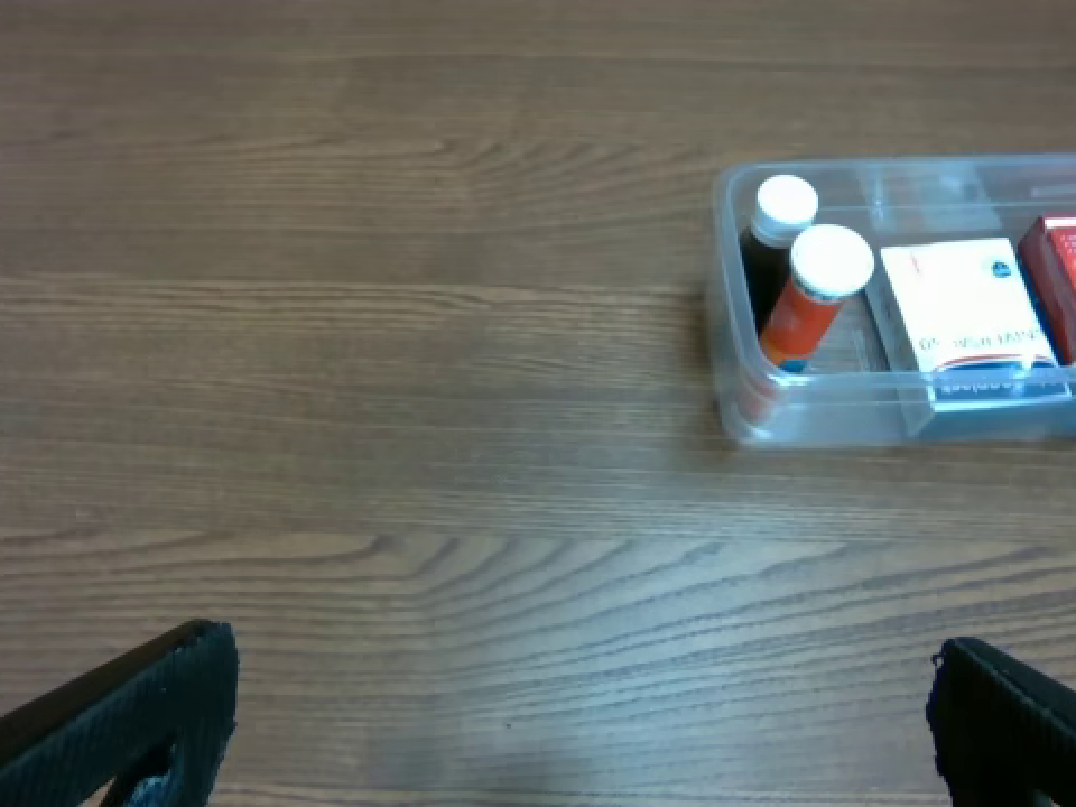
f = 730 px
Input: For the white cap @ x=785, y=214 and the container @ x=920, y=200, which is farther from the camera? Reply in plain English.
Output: The container is farther.
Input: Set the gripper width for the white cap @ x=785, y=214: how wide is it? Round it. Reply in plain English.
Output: My estimate is 3 centimeters.
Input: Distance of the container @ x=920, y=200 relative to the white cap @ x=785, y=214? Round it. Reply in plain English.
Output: roughly 11 centimeters
